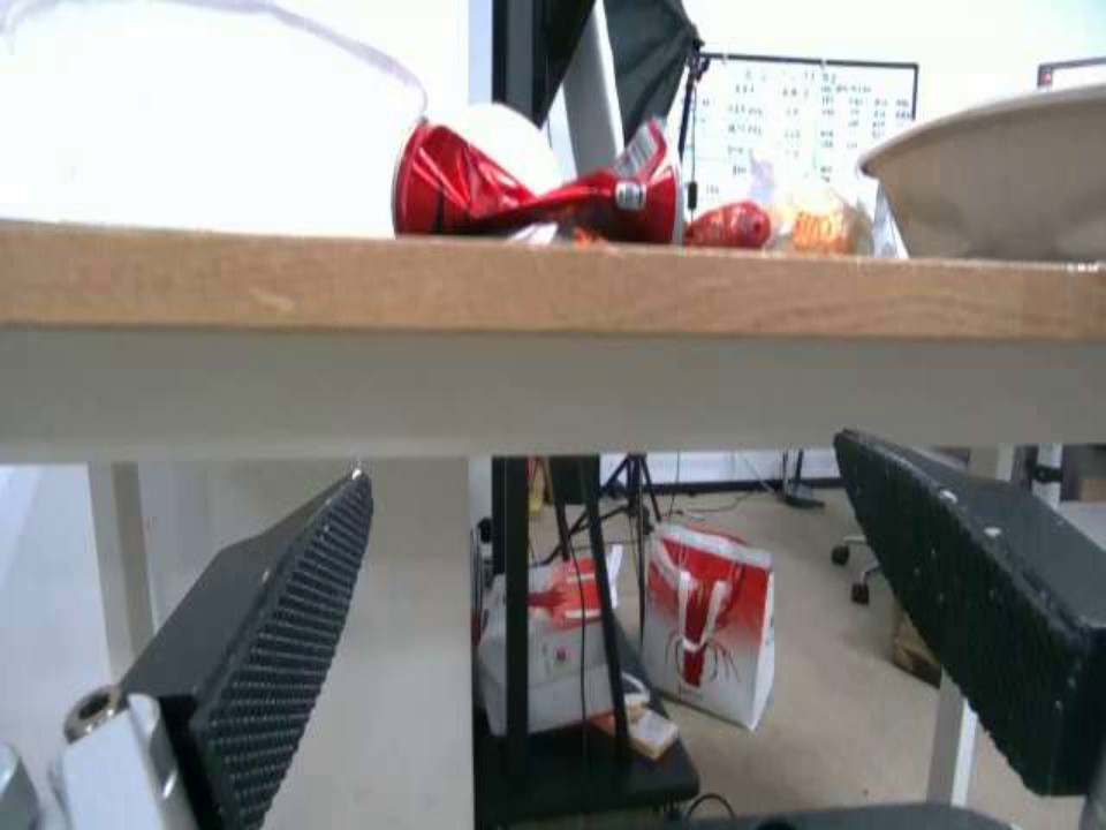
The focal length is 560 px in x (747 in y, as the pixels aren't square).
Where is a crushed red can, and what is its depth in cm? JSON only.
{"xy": [451, 188], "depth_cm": 25.0}
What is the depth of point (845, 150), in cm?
273.6
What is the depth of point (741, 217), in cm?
29.6
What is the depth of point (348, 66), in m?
0.286
